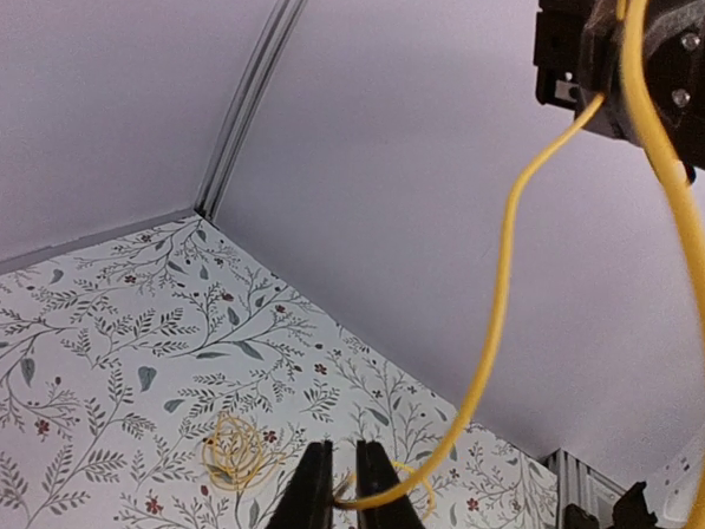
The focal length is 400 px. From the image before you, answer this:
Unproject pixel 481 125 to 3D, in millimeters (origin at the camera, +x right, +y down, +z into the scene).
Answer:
(167, -178, 481)

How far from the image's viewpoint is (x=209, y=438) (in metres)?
0.330

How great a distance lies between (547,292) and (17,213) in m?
0.673

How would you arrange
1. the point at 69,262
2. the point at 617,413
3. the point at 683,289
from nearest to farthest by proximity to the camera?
1. the point at 69,262
2. the point at 683,289
3. the point at 617,413

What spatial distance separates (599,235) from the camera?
0.462 metres

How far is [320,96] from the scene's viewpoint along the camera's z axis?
0.551 metres

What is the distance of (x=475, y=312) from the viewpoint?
557 millimetres

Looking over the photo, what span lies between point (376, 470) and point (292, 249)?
57.6 centimetres

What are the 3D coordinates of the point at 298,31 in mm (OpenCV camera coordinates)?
(-80, -350, 532)

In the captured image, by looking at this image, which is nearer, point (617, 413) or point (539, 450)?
point (617, 413)

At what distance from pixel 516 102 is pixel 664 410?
524mm

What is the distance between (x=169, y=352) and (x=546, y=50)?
16.15 inches

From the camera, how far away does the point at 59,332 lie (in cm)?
32.4

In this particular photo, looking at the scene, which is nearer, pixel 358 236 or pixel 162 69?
pixel 162 69

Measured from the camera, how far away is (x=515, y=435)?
58.5 centimetres

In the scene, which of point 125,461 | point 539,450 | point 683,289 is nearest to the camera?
point 125,461

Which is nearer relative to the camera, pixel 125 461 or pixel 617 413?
pixel 125 461

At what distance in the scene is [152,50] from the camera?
38.2 cm

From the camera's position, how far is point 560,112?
43.6cm

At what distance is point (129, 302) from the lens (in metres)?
0.405

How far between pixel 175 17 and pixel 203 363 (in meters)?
0.395

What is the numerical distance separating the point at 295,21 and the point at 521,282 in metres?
0.502

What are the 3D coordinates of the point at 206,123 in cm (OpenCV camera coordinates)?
(-22.1, -21.2, 55.4)
